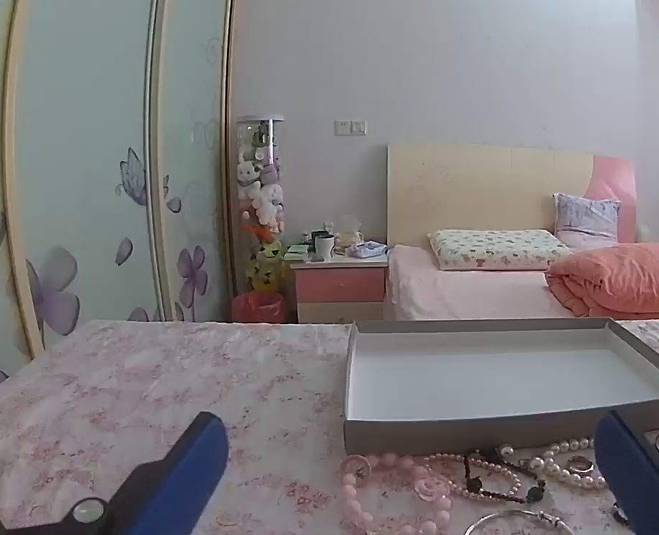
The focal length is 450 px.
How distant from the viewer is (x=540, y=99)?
84.37 inches

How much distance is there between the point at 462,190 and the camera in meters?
2.231

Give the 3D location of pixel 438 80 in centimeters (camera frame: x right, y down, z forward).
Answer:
(54.9, -101.1, 218.0)

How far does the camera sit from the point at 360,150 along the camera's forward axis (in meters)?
2.304

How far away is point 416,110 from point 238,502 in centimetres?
225.8

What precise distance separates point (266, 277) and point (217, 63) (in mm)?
1157

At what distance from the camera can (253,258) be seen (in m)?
2.293

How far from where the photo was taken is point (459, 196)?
2.237 metres

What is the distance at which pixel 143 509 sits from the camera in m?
0.068

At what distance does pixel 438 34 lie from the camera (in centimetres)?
211.7

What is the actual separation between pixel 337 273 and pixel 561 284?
1.016 metres

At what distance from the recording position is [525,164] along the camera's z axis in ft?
7.143

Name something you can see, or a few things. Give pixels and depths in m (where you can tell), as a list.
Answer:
- pink bead bracelet [393, 502]
- bench [53, 400]: 0.392 m

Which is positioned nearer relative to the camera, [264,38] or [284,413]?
[284,413]

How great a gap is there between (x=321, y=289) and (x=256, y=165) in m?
0.691

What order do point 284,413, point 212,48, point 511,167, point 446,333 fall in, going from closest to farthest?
point 284,413
point 446,333
point 212,48
point 511,167

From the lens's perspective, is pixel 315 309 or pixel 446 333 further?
pixel 315 309

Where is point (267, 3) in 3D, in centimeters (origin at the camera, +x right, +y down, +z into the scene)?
(-40.6, -145.8, 215.2)
